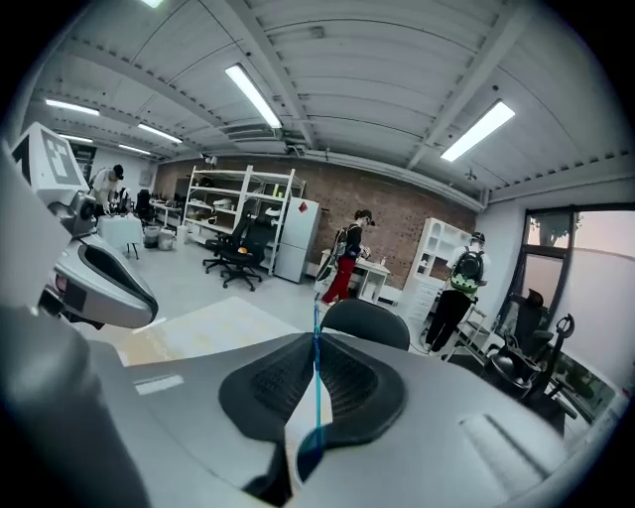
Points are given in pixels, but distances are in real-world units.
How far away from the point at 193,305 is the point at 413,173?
3816mm

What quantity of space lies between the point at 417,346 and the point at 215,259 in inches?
136.49

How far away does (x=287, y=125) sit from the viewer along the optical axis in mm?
2184

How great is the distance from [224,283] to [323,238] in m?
2.01

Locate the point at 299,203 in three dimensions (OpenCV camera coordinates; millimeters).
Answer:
(-323, -958, 2516)

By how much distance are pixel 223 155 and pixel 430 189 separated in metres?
5.00

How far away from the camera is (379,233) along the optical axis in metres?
2.83

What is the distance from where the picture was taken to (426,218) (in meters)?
2.55

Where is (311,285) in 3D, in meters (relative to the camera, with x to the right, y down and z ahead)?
(-0.129, 0.516, 2.890)

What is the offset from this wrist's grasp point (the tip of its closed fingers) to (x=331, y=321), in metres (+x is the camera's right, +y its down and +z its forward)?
(0.081, 0.274, 0.635)

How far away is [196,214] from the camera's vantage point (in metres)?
3.13

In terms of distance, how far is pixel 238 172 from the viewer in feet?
8.40

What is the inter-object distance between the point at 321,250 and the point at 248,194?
187.1 cm

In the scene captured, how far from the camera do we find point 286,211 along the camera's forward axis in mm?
2708

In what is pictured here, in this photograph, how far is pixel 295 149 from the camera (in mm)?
2567

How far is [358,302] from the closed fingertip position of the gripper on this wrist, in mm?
696

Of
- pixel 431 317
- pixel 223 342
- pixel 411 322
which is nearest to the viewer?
pixel 223 342

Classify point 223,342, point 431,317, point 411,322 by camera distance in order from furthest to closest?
point 431,317, point 411,322, point 223,342

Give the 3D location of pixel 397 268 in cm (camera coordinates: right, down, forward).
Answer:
(161.6, 19.4, 283.5)

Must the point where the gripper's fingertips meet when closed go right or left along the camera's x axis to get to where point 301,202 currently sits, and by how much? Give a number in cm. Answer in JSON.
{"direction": "left", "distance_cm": 28.0}

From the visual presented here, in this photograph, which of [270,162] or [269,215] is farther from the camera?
[270,162]

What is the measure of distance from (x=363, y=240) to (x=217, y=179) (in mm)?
4053

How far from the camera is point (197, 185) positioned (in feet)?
9.79

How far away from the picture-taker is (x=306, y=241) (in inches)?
102.09

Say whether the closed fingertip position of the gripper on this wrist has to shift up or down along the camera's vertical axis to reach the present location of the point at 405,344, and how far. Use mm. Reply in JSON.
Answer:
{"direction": "down", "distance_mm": 359}

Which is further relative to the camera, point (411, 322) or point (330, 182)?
point (330, 182)
